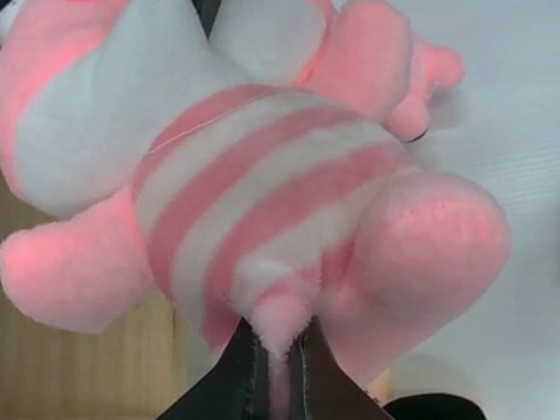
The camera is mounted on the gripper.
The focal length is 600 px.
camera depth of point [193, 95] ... 15 centimetres
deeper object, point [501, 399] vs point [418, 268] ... point [501, 399]
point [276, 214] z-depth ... 13 centimetres
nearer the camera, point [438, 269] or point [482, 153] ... point [438, 269]
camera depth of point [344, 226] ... 14 centimetres
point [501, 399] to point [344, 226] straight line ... 41 centimetres
